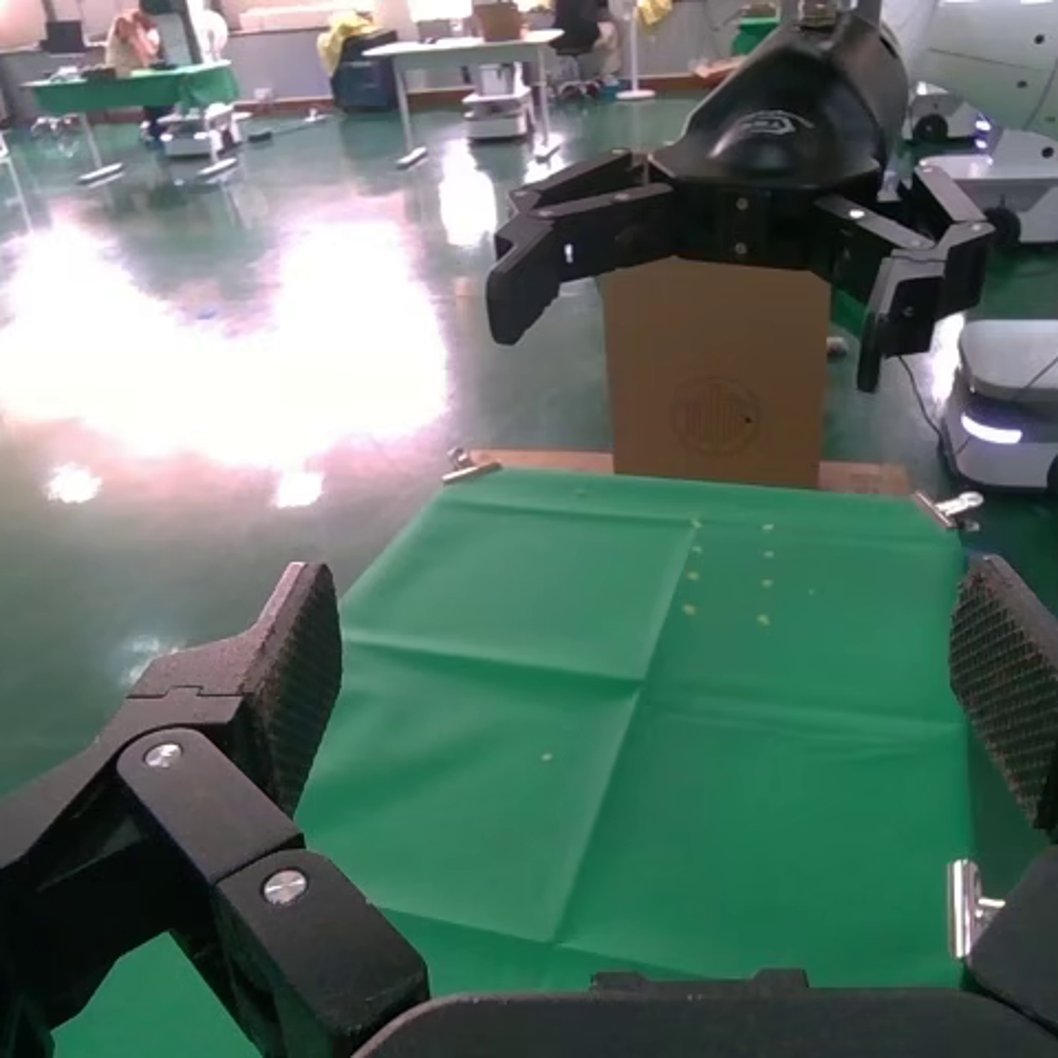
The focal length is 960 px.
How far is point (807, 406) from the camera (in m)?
1.733
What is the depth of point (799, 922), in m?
0.627
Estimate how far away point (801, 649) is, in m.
0.856
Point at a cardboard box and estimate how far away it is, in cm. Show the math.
Position in the image: (713, 325)
Edge pixels: (607, 363), (824, 380)
Size in pixels = √((824 − 607)² + (380 − 363)²) = 218 px
Physical size ≈ 38.7 cm
Depth = focal length × physical size / size in pixels = 960 × 38.7 / 218 = 170.4 cm
